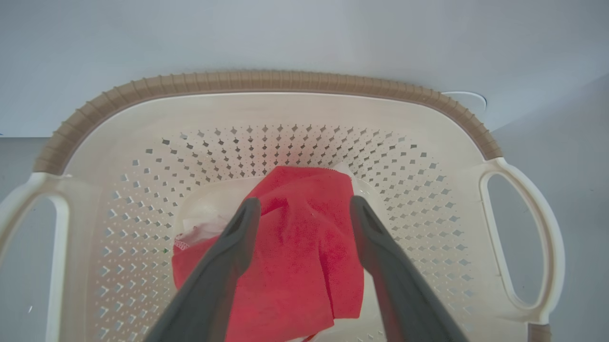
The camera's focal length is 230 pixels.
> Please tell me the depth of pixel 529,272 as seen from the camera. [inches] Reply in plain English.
Maybe 11.9in.
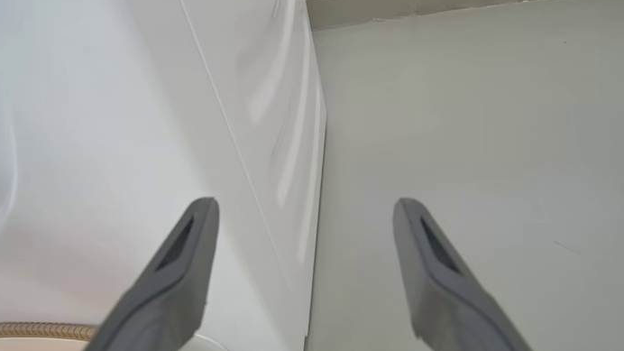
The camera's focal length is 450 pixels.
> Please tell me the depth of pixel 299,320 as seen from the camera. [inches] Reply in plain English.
Maybe 16.5in.
